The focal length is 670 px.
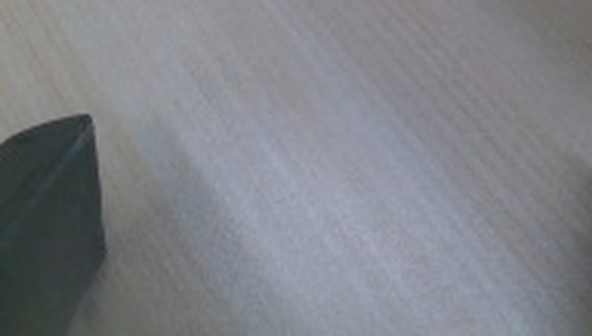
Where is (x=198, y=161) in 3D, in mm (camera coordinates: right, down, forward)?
(-16, -1, 111)

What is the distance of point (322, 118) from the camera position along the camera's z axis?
0.114 metres

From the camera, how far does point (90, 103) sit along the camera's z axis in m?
0.116

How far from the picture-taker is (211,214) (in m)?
0.107

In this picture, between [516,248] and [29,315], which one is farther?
[516,248]

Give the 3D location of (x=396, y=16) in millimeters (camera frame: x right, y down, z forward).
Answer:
(18, -28, 122)

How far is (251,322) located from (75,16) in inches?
2.60

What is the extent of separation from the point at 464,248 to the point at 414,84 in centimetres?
3.0

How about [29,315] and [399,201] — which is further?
[399,201]

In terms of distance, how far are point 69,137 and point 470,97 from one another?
2.62 inches

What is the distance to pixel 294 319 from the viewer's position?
0.101m

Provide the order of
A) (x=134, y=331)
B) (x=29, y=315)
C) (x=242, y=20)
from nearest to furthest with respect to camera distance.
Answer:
(x=29, y=315)
(x=134, y=331)
(x=242, y=20)

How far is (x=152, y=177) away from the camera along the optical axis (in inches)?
4.35

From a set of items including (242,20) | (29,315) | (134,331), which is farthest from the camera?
(242,20)

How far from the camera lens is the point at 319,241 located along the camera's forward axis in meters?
0.105

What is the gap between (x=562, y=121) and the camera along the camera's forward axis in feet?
0.368

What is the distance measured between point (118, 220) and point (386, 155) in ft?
0.146

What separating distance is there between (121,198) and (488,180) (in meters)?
0.059

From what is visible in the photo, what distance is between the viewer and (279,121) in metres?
0.114

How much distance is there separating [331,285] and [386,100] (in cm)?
3.3

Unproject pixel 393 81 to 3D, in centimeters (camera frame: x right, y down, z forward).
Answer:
(1.7, -1.5, 11.6)

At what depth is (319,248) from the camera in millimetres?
105
